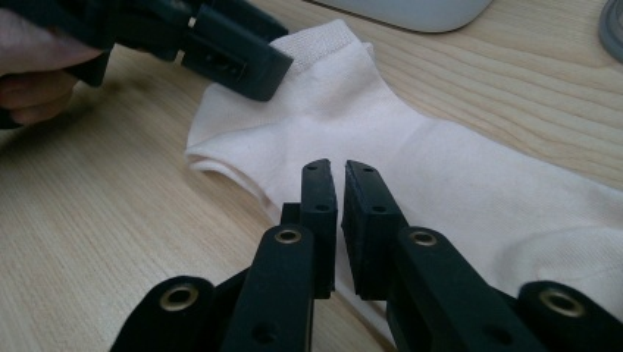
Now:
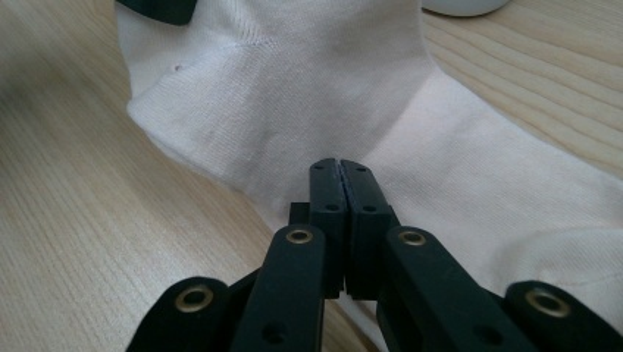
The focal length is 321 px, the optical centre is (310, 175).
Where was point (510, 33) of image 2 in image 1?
[480, 42]
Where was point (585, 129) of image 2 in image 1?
[550, 118]
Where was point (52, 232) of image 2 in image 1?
[94, 238]
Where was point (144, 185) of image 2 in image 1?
[172, 193]
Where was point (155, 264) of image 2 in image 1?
[185, 258]
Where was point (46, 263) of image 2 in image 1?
[91, 264]
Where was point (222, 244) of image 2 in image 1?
[243, 236]
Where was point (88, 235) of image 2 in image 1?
[126, 238]
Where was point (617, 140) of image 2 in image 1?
[578, 124]
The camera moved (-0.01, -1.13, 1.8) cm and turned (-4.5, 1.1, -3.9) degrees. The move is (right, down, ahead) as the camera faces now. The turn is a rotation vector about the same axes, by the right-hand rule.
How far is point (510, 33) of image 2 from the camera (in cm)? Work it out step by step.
Same point in image 1: (480, 42)
Lens distortion: small
Without the rotation = (480, 42) rotated by (4.5, -1.1, 3.9) degrees = (488, 25)
Shift in x = 488 - 510 = -22 px
Pixels from centre = 488 - 310 = 178 px
Depth = (focal length × move right - pixels from centre × move ahead) / shift = (321 × (-0.01) - 178 × 1.8) / (-22) = (-3.21 - 320.4) / (-22) = -323.61 / (-22) = 14.7 cm
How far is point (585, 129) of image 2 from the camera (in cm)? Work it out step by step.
Same point in image 1: (550, 118)
Lens distortion: small
Without the rotation = (550, 118) rotated by (4.5, -1.1, 3.9) degrees = (548, 109)
Shift in x = 548 - 585 = -37 px
Pixels from centre = 548 - 310 = 238 px
Depth = (focal length × move right - pixels from centre × move ahead) / shift = (321 × (-0.01) - 238 × 1.8) / (-37) = (-3.21 - 428.4) / (-37) = -431.61 / (-37) = 11.7 cm
